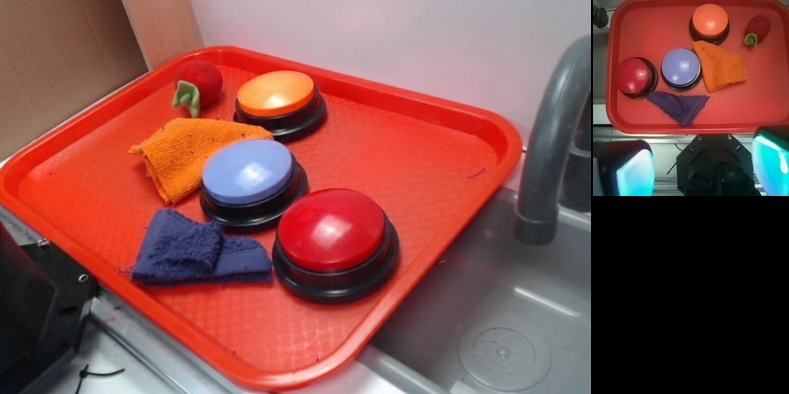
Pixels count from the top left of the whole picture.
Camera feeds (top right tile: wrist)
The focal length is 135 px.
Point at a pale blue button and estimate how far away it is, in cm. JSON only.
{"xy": [681, 68], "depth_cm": 26.4}
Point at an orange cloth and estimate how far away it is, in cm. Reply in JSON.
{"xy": [721, 67], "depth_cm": 26.3}
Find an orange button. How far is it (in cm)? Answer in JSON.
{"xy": [709, 22], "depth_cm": 27.3}
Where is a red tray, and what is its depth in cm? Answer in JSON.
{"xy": [783, 110], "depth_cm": 29.6}
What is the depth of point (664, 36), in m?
0.30
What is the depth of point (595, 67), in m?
0.29
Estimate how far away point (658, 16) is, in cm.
30.3
